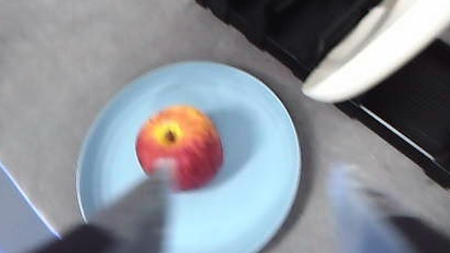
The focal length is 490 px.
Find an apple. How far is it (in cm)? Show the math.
Location: (182, 135)
Opposite edges: (143, 126), (220, 165)
Span in the image = sqrt((220 - 143)^2 + (165 - 126)^2) = 86 px
True span ≈ 7.2 cm
Depth = focal length * true span / span in the image = 490 * 7.2 / 86 = 41.0 cm
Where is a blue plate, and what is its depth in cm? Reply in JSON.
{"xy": [220, 225], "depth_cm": 42.8}
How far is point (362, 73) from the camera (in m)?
0.329
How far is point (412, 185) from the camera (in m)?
0.433
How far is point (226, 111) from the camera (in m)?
0.477
